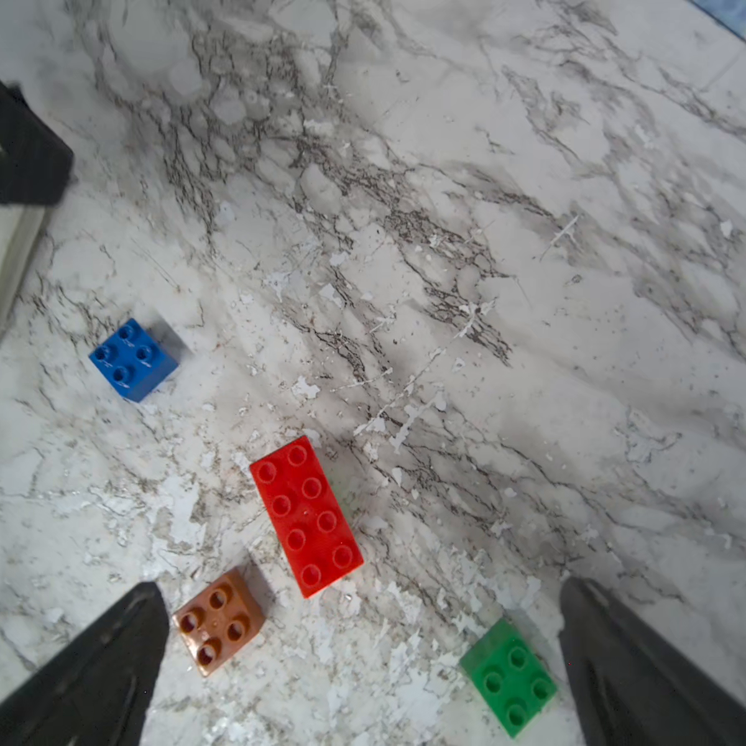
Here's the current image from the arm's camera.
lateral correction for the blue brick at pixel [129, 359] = 13cm left.
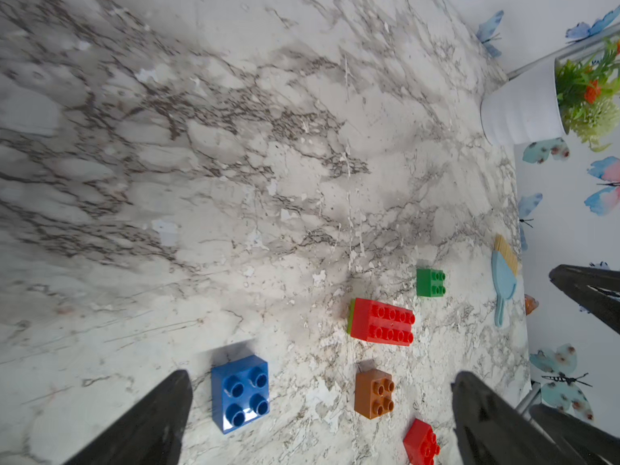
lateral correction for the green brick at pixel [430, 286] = 13cm right.
